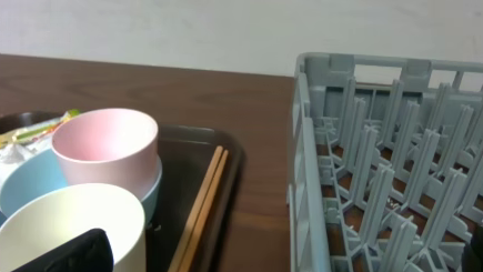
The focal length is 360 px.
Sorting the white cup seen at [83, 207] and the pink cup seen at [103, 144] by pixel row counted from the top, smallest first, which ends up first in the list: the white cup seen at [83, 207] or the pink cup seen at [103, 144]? the pink cup
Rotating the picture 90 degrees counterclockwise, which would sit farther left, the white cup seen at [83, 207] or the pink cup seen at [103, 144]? the pink cup
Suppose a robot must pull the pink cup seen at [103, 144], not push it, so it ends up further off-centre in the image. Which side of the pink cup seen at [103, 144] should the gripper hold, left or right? left
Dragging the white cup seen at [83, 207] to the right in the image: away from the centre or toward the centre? toward the centre
